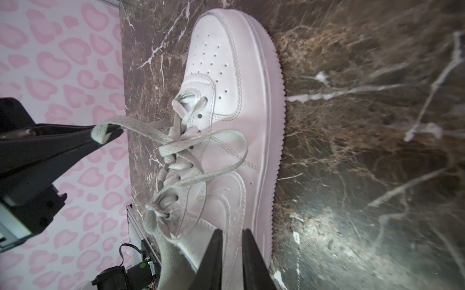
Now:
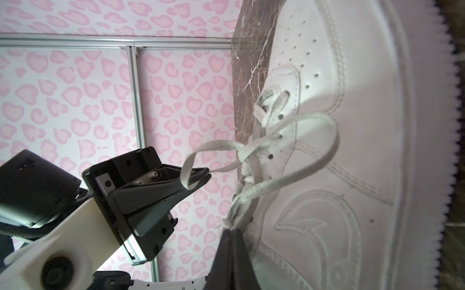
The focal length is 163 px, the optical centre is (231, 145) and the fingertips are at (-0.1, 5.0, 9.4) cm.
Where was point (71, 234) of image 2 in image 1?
out of view
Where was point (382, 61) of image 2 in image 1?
[259, 93]
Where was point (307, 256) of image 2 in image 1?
[218, 212]
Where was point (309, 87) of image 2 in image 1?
[221, 98]
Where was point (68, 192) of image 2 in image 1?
out of view
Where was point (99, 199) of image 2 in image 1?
out of view
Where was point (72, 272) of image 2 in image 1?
out of view
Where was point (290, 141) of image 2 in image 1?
[207, 136]
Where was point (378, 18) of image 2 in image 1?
[259, 66]
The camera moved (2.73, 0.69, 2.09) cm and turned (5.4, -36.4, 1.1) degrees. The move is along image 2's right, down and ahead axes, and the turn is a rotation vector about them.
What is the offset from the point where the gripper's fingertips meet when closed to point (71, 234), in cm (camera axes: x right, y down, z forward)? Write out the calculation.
Match in image 1: out of view, so can't triangulate
Estimated depth ≈ 11.3 cm
Right of the camera ≈ -11.2 cm
Down from the camera ≈ 5.8 cm
From the fingertips = (right, down, depth) − fingertips = (-11.2, 5.8, 11.3) − (-0.1, 5.0, 9.4) = (-11.1, 0.8, 1.9) cm
Between the fingers? no
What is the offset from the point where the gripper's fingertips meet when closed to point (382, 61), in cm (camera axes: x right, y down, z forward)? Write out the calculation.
Match in image 1: (259, 93)
Lens distortion: small
Without the rotation = (259, 93) rotated by (-5.4, 36.4, -1.1) degrees = (395, 91)
Disparity in y = 91 − 61 = 30 px
Pixels from centre = 91 − 145 = -54 px
Depth = (focal length × move down − pixels from centre × move ahead) ÷ disparity = (163 × 0.69 − (-54) × 2.09) ÷ 30 = (112.47 − (-112.86)) ÷ 30 = 225.33 ÷ 30 = 7.5 cm
Right of the camera ≈ 6.9 cm
Down from the camera ≈ -3.6 cm
From the fingertips = (right, down, depth) − fingertips = (6.9, -3.6, 7.5) − (-0.1, 5.0, 9.4) = (7.0, -8.6, -1.9) cm
Between the fingers? no
